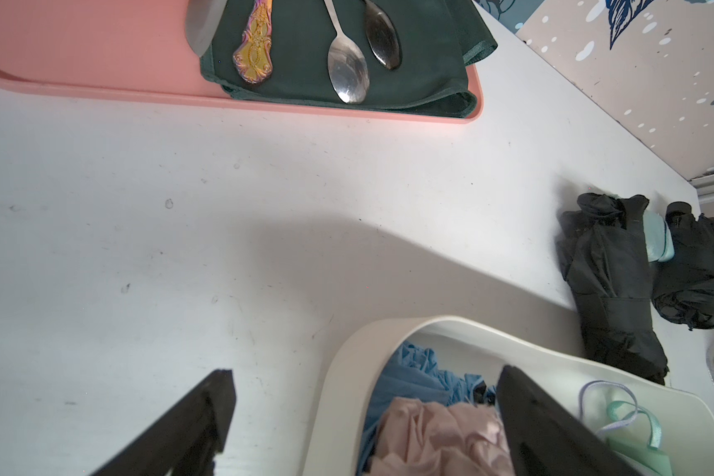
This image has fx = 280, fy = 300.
Query: In the image seen by the wrist camera, must the arm shift upward or downward to aim at the spoons near (x=349, y=73)?
A: down B: up
Result: B
Query: How far should you strafe to line up with the pink tray near (x=81, y=34)?
A: right by 16.7 cm B: left by 16.7 cm
Result: B
Query: The green cloth near (x=425, y=30): offset from the fingertips, in the hand frame?
A: right by 5.8 cm, down by 12.1 cm, forward by 26.2 cm B: left by 5.8 cm, up by 12.1 cm, forward by 26.2 cm C: left by 5.8 cm, down by 12.1 cm, forward by 26.2 cm D: right by 5.8 cm, up by 12.1 cm, forward by 26.2 cm
Result: D
